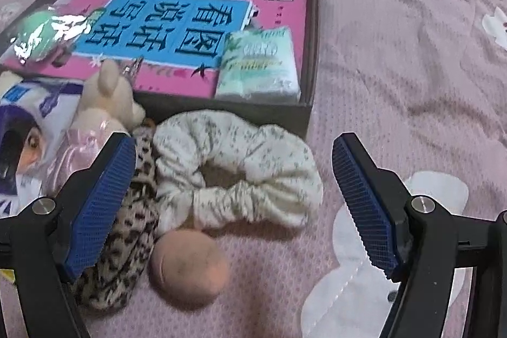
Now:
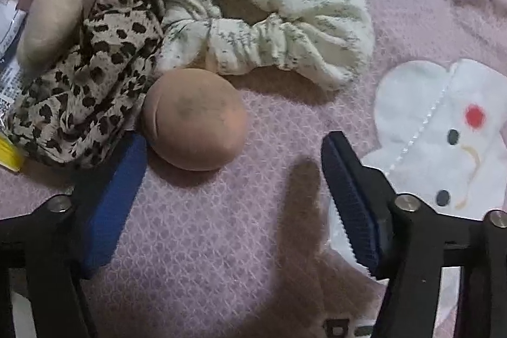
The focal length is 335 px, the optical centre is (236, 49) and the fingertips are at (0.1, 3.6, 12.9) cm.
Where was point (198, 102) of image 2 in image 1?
[189, 264]
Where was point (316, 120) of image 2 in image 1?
[285, 252]
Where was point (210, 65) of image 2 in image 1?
[197, 225]
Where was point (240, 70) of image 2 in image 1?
[220, 225]
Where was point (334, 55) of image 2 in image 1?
[291, 208]
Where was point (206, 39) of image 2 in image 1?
[191, 207]
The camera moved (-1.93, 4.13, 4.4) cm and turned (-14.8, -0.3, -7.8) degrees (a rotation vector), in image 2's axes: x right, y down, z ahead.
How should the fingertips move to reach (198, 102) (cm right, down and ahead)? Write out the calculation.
In image 1: (189, 264)
Lens distortion: too large to triangulate
Estimated depth ≈ 10.8 cm
Right of the camera = (x − centre x) × depth / focal length = (198 − 236) × 10.8 / 335 = -1.2 cm
Down from the camera = (y − centre y) × depth / focal length = (102 − 49) × 10.8 / 335 = 1.7 cm
From the fingertips = (right, down, depth) − fingertips = (-1.2, 1.7, 10.8) − (0.1, 3.6, 12.9) = (-1.3, -1.9, -2.1) cm
Between the fingers? no
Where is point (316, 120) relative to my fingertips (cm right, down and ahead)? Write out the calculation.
In image 1: (285, 252)
Lens distortion: large, but it has little effect on this depth
Without the rotation = (285, 252) rotated by (14.8, 0.3, 7.8) degrees = (262, 152)
Parallax in x = 262 − 316 = -54 px
Pixels from centre = 262 − 236 = 26 px
Depth = (focal length × move right − pixels from centre × move ahead) / parallax = (335 × (-1.93) − 26 × 4.4) / (-54) = (-646.55 − 114.4) / (-54) = -760.95 / (-54) = 14.1 cm
Right of the camera ≈ 3.5 cm
Down from the camera ≈ 3.1 cm
From the fingertips = (right, down, depth) − fingertips = (3.5, 3.1, 14.1) − (0.1, 3.6, 12.9) = (3.4, -0.5, 1.2) cm
Between the fingers? maybe
